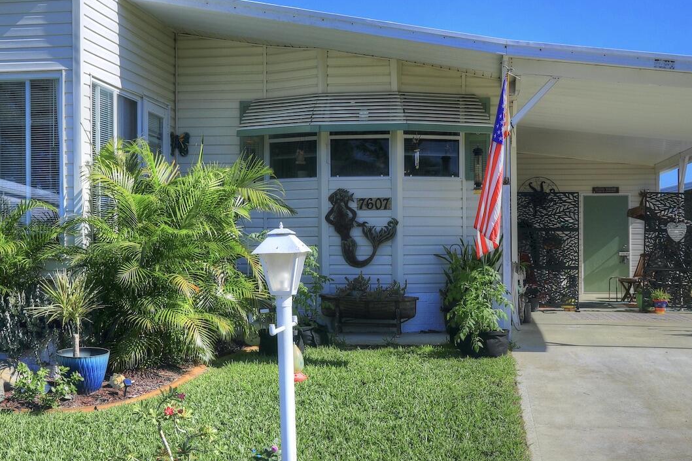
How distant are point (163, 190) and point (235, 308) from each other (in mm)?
1417

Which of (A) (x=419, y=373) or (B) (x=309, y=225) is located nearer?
(A) (x=419, y=373)

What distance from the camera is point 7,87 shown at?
916 centimetres

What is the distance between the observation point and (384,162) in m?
10.8

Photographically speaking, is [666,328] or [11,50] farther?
[666,328]

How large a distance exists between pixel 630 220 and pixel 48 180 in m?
12.1

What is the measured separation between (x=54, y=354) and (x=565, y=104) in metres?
7.74

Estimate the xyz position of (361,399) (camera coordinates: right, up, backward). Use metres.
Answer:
(0.13, -1.45, -6.88)

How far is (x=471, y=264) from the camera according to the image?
9.82 m

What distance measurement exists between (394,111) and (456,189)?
138cm

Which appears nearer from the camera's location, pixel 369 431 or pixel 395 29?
pixel 369 431

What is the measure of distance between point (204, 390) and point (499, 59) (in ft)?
17.8

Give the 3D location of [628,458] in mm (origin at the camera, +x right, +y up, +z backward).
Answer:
(1949, -1568, -5500)

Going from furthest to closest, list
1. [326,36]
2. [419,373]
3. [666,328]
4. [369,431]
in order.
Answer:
[666,328] → [326,36] → [419,373] → [369,431]

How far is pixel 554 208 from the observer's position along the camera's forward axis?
1563 cm

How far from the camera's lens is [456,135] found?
1087 centimetres

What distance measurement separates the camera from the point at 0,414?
6547 mm

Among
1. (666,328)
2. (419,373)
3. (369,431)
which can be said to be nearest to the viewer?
(369,431)

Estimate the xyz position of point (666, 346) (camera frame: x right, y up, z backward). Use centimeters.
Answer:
(402, -146, -1005)

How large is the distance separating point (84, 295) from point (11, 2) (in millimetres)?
3787

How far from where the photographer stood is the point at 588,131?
13916mm

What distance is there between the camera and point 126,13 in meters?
9.96

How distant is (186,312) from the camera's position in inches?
298
